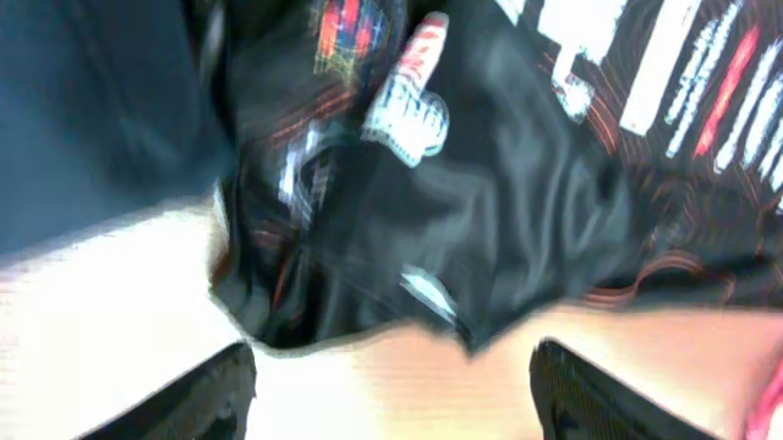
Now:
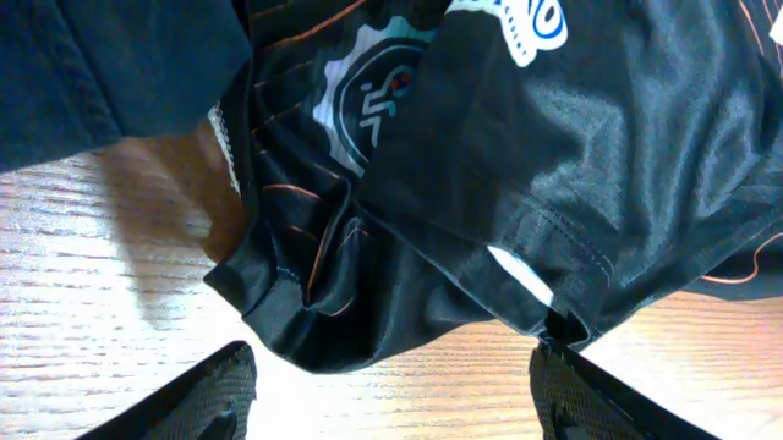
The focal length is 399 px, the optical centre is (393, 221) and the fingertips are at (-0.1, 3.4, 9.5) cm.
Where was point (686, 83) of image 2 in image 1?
[545, 160]
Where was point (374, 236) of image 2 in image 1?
[319, 267]
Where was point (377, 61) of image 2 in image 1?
[323, 150]
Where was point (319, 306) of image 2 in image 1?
[282, 312]
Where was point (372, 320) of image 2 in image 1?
[315, 321]
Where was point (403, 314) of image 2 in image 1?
[337, 318]
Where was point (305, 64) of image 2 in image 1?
[274, 154]
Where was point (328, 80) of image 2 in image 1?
[289, 163]
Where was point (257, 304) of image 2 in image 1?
[243, 307]
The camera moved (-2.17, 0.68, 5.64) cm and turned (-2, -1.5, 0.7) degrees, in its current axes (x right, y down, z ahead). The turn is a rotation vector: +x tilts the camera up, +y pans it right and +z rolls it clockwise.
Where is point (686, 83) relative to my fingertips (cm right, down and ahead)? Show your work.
Match in image 1: (545, 160)
Lens distortion: small
Without the rotation = (545, 160) rotated by (2, 1.5, -0.7) degrees = (557, 143)
Shift in x = 557 - 686 = -129 px
Pixels from centre = 557 - 393 = 164 px
Depth = (focal length * move right - pixels from centre * move ahead) / shift = (399 * (-2.17) - 164 * 5.64) / (-129) = (-865.83 - 924.96) / (-129) = -1790.79 / (-129) = 13.9 cm
Right of the camera ~ 10.4 cm
Down from the camera ~ -4.9 cm
From the fingertips = (right, down, depth) - fingertips = (10.4, -4.9, 13.9) - (-0.1, 3.4, 9.5) = (10.5, -8.3, 4.4) cm
Would closing now pinch that exact spot? no
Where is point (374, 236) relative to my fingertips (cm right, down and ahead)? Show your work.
Match in image 1: (319, 267)
Lens distortion: small
Without the rotation = (319, 267) rotated by (2, 1.5, -0.7) degrees = (330, 254)
Shift in x = 330 - 374 = -44 px
Pixels from centre = 330 - 393 = -63 px
Depth = (focal length * move right - pixels from centre * move ahead) / shift = (399 * (-2.17) - (-63) * 5.64) / (-44) = (-865.83 - (-355.32)) / (-44) = -510.51 / (-44) = 11.6 cm
Right of the camera = (x - centre x) * depth / focal length = (374 - 393) * 11.6 / 399 = -0.6 cm
Down from the camera = (y - centre y) * depth / focal length = (236 - 221) * 11.6 / 399 = 0.4 cm
From the fingertips = (right, down, depth) - fingertips = (-0.6, 0.4, 11.6) - (-0.1, 3.4, 9.5) = (-0.5, -3.0, 2.1) cm
Would closing now pinch that exact spot? no
